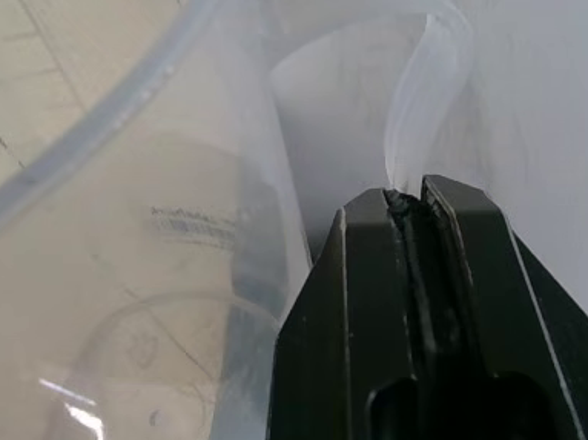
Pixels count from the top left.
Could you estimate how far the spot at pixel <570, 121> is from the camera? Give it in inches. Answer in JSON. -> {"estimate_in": 30.4}
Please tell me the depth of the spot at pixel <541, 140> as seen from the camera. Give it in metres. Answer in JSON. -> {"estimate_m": 0.794}
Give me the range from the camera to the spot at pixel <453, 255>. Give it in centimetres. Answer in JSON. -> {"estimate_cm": 6.6}
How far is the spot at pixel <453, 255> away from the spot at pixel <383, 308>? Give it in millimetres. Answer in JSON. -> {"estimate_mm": 12}
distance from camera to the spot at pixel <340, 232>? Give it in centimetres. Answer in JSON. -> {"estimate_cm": 7.1}
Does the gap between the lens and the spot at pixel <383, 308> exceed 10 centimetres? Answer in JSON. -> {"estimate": false}
